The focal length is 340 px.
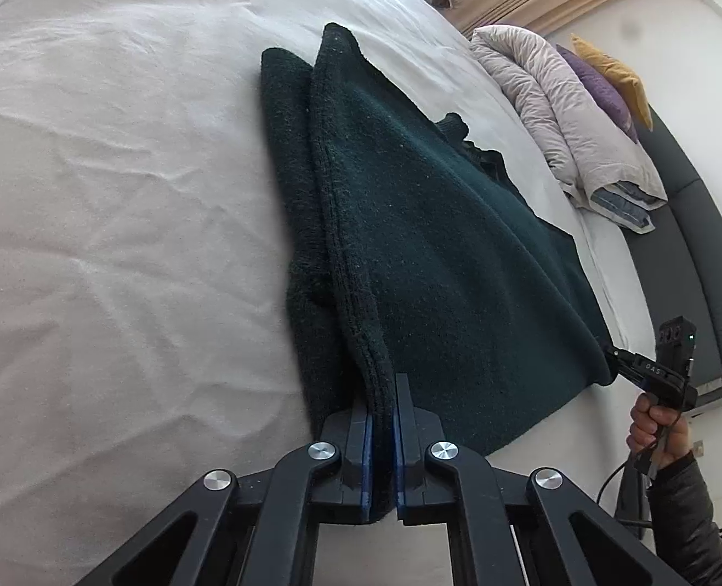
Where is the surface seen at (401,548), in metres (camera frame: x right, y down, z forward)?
(0.016, 0.116, 0.120)

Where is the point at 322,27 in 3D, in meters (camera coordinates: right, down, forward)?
(-0.040, -0.241, 0.235)

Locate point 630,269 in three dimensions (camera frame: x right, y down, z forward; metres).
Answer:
(1.016, -0.094, 0.979)

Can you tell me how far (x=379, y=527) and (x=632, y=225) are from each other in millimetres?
1566

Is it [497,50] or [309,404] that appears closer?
[309,404]

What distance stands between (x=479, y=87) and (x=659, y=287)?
4.013 feet

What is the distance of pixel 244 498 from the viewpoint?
0.210 feet

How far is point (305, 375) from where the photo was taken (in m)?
0.124

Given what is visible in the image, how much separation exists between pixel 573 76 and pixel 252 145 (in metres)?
1.240

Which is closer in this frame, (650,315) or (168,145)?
(168,145)

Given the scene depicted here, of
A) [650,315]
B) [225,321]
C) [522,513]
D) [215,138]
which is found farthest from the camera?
[650,315]

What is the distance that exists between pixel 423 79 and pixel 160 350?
0.409m

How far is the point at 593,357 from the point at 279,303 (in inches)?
14.44

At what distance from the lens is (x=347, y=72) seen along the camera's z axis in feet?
0.604

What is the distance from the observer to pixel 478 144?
0.388 metres

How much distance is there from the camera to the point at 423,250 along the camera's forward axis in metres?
0.172

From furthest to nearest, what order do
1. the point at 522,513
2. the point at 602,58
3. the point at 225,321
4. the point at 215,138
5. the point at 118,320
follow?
the point at 602,58 > the point at 215,138 > the point at 225,321 > the point at 118,320 > the point at 522,513

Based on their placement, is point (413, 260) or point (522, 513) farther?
point (413, 260)

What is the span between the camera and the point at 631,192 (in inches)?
38.13

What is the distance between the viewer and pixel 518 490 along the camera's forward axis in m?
0.065

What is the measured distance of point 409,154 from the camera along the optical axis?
0.617 ft

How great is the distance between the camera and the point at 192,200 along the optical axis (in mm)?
117

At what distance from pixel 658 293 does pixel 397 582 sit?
161.3cm
